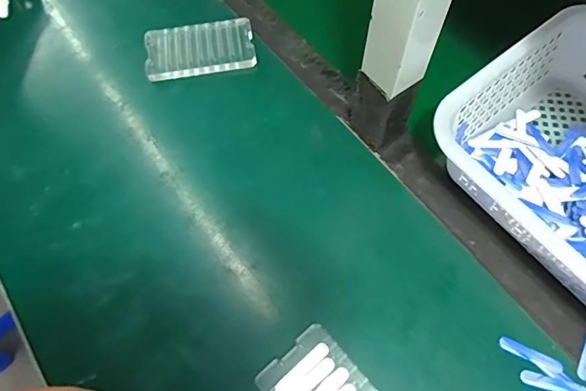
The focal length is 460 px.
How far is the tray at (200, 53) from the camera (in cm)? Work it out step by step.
Opposite edges: (145, 60), (254, 44)
Real span ≈ 12.7 cm
Span in the image = sqrt((254 - 145)^2 + (60 - 44)^2) = 110 px
Distance = focal length * real span / span in the image = 460 * 12.7 / 110 = 53.1 cm
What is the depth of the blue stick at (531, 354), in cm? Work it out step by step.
Opposite edges: (498, 340), (563, 372)
Real span ≈ 5.9 cm
Span in the image = sqrt((563 - 498)^2 + (372 - 340)^2) = 72 px
Distance = focal length * real span / span in the image = 460 * 5.9 / 72 = 37.7 cm
